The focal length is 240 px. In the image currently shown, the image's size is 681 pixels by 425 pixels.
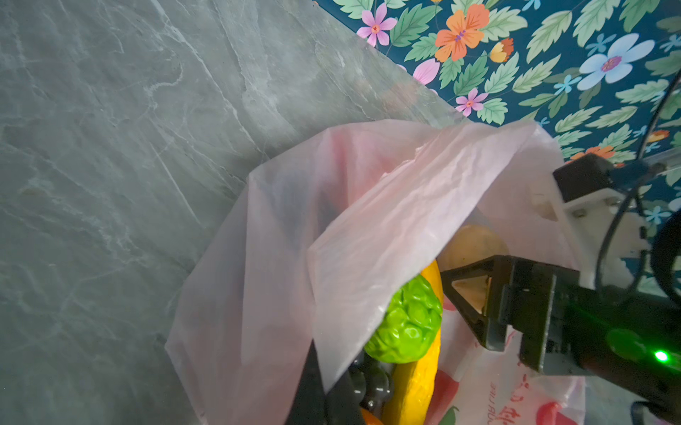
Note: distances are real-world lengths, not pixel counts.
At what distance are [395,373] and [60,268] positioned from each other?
0.721ft

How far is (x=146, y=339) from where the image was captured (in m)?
0.13

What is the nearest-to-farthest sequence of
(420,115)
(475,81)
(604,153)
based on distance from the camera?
(420,115) < (475,81) < (604,153)

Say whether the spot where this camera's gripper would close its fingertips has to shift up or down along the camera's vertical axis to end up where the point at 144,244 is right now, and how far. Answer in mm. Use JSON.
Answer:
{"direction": "up", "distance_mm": 33}

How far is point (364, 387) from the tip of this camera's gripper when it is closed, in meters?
0.09

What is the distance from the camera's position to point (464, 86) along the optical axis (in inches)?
18.11

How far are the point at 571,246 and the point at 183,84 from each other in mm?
320

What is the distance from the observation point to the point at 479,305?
202 mm

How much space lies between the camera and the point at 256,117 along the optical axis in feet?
0.72

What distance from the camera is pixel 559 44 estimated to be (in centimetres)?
39.0

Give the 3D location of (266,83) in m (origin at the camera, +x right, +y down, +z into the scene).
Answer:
(-0.062, -0.124, 0.240)

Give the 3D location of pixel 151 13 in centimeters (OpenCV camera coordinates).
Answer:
(-15.0, -16.1, 20.3)

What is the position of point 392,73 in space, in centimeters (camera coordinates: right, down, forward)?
(10.3, -21.0, 37.7)

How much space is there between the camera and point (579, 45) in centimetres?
38.9

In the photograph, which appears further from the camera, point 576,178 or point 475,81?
point 475,81

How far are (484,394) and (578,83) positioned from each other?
0.55 meters

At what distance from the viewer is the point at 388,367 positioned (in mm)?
180

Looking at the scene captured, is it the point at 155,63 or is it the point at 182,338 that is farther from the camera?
the point at 155,63

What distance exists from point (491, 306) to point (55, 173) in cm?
29.4

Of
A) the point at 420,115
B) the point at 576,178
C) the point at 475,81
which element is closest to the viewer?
the point at 576,178

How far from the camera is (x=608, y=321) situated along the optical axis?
0.14m

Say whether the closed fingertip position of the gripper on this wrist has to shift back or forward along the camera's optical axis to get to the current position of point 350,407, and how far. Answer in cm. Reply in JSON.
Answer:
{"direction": "back", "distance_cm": 3.3}

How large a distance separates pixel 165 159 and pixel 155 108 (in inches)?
1.61

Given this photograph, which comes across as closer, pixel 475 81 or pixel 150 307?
pixel 150 307

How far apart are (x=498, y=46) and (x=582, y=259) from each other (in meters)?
0.39

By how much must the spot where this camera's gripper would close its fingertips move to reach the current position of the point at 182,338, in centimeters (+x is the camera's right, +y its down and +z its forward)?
(-8.5, 1.8, 4.8)

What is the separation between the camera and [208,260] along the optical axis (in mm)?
162
